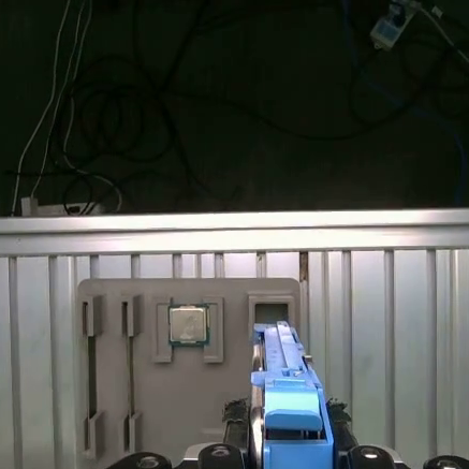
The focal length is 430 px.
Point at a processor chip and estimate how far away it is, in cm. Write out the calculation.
Position in the image: (189, 319)
Endpoints: (188, 305), (188, 345)
Size in pixels = 345 - 305 = 40 px
True size: about 3.6 cm
Distance = focal length * true size / size in pixels = 430 * 3.6 / 40 = 38.7 cm
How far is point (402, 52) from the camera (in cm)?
121.5
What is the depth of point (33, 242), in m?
0.404
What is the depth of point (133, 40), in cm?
122.8
